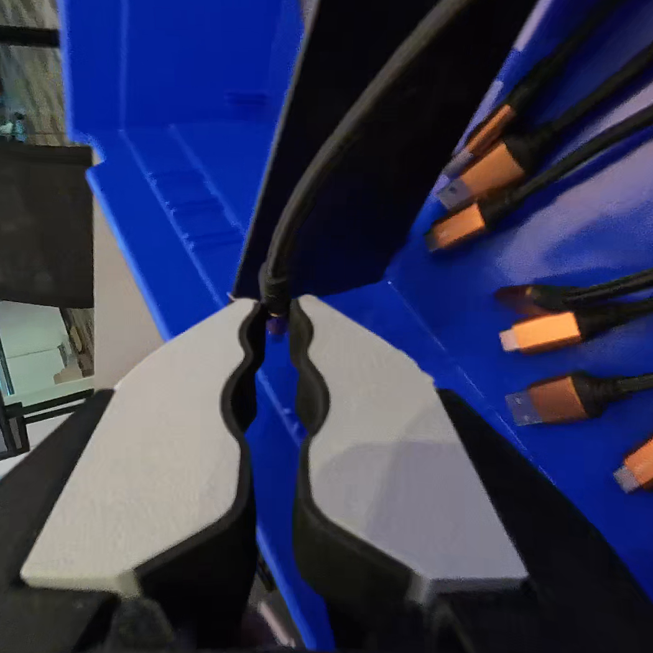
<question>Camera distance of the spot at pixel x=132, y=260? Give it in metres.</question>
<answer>0.197</answer>
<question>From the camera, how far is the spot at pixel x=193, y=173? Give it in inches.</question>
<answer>9.4</answer>
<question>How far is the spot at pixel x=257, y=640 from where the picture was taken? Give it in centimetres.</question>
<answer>30.6</answer>
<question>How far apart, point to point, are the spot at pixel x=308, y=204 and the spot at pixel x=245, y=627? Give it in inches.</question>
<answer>12.0</answer>
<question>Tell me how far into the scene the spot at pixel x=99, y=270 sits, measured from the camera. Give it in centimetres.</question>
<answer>73.1</answer>
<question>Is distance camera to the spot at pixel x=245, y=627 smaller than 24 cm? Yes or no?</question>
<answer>No.</answer>
